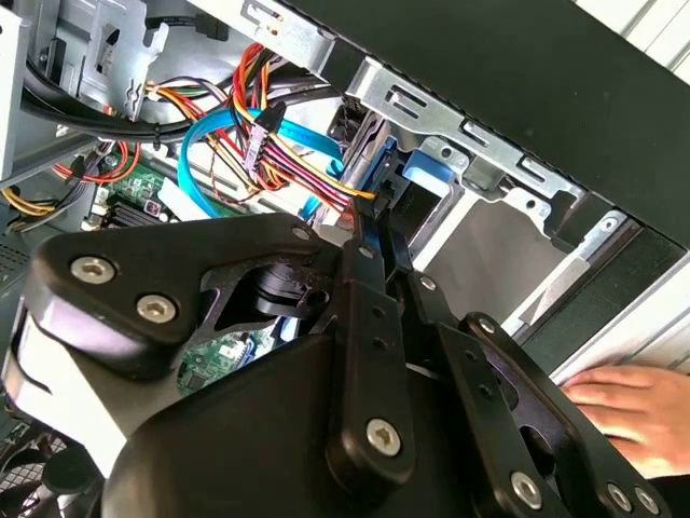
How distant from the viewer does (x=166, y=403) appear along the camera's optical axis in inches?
2.70

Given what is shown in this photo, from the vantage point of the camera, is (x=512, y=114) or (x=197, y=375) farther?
(x=197, y=375)

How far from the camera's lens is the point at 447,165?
14.4 centimetres

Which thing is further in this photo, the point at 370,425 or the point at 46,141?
the point at 46,141

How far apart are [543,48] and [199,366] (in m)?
0.374

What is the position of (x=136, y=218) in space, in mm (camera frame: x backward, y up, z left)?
(-316, 29, 154)

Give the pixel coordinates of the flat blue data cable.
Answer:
[183,163]

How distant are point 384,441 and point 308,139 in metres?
0.151

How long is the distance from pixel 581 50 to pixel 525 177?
0.124 feet

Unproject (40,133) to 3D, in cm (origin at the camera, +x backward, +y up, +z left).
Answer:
(-22.3, 6.5, 16.0)

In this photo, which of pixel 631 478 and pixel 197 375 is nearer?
pixel 631 478

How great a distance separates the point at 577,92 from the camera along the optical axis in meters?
0.116

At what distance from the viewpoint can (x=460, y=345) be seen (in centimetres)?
9.8

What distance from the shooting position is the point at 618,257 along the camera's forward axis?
0.140 metres

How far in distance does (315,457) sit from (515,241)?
19.0cm

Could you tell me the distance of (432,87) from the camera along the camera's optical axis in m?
0.119

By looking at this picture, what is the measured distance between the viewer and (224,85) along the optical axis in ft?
0.928

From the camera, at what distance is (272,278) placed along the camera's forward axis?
10.8 cm
